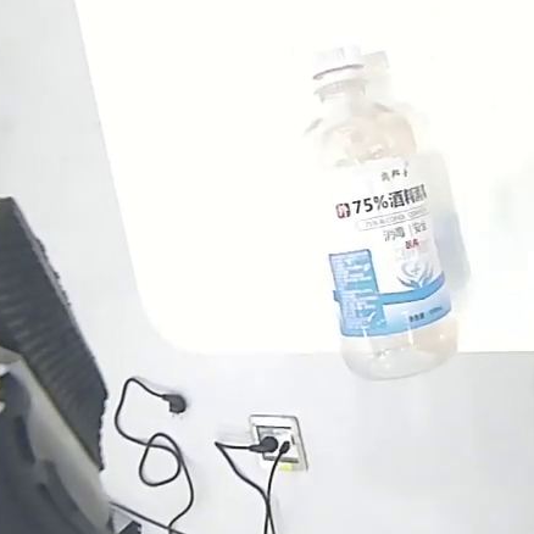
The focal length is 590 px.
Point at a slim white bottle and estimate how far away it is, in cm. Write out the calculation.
Location: (387, 272)
Edges: (324, 219), (426, 203)
Size in pixels = √((426 − 324)² + (219 − 203)²) = 103 px
True size ≈ 5.5 cm
Depth = focal length × true size / size in pixels = 590 × 5.5 / 103 = 31.5 cm
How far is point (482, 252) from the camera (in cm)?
33.9
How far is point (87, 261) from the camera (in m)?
1.316
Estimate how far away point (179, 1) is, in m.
0.390
